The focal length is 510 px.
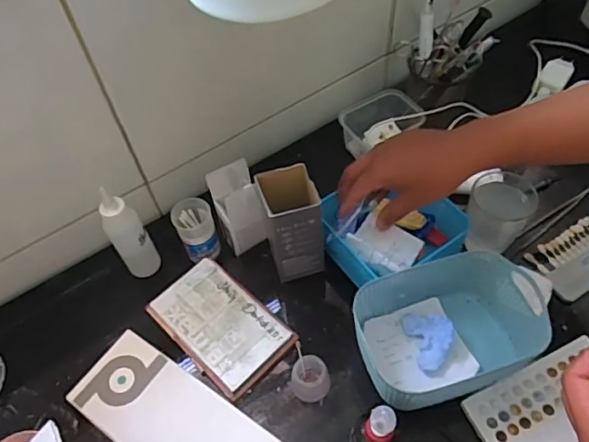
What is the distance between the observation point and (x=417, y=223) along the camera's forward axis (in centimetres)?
60.4

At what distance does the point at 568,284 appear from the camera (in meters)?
0.59

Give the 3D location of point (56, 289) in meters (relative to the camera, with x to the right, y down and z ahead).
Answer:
(-0.316, 0.091, 0.682)

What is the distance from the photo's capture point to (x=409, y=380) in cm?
53.0

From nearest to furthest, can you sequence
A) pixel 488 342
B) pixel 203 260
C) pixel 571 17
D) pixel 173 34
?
1. pixel 488 342
2. pixel 203 260
3. pixel 173 34
4. pixel 571 17

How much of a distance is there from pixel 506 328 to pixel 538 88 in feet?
1.45

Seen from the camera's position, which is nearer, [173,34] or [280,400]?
[280,400]

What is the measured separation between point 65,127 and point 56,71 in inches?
3.31

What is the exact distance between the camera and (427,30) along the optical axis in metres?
0.72

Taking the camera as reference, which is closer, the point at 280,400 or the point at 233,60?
the point at 280,400

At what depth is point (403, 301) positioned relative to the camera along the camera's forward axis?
0.56 m

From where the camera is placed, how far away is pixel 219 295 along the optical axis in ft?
1.95

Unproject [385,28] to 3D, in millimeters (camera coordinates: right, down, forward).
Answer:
(134, -283, 755)

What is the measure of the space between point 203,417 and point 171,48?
489 millimetres

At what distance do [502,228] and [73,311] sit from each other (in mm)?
557

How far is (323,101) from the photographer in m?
0.79

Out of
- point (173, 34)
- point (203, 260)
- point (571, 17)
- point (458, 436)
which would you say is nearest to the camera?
point (458, 436)

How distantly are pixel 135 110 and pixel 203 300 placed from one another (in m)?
0.30

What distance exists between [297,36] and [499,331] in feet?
1.59

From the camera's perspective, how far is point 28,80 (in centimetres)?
73.9

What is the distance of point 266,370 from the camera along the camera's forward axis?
54.3 cm

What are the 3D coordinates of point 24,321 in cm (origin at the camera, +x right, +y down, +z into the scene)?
(-34.1, 12.7, 64.8)

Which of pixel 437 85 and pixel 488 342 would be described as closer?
pixel 488 342
